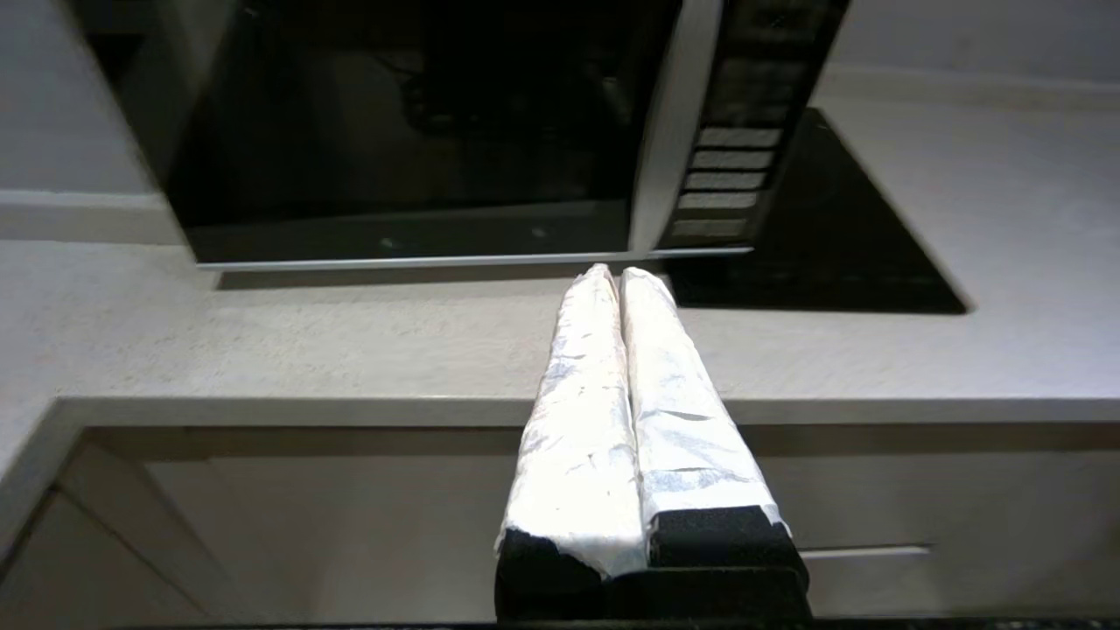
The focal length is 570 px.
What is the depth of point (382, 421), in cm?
44.9
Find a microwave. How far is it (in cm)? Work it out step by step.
Position in the image: (371, 132)
Endpoints: (133, 135), (792, 135)
Size in the image = 792 − 133 = 659 px
Actual size ≈ 48.5 cm
Depth = focal length × actual size / size in the image = 570 × 48.5 / 659 = 41.9 cm
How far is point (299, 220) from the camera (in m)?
0.450
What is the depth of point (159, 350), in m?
0.450
